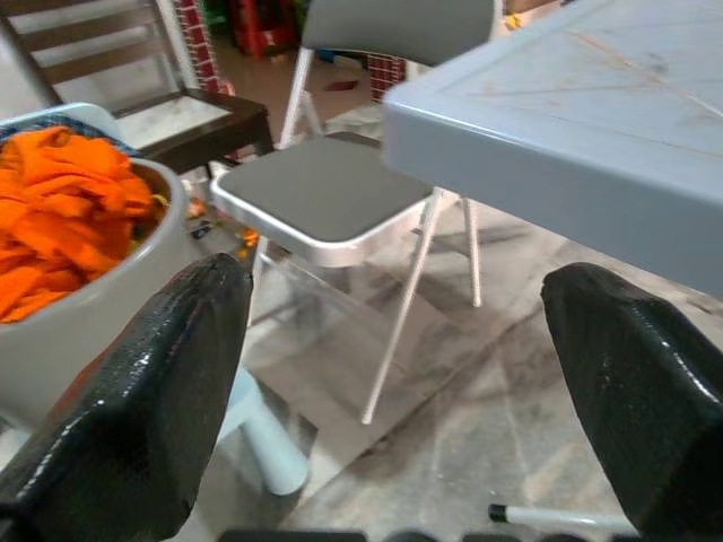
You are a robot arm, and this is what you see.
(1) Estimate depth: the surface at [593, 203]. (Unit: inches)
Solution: I'd say 8.4in.
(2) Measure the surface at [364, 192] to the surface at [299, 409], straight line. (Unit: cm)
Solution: I get 47.6cm.
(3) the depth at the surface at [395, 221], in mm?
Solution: 731mm.
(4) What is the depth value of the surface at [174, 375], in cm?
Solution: The depth is 6.5cm.
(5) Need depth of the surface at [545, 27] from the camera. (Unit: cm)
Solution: 36.3cm or so.
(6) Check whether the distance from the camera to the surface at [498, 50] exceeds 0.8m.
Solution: no
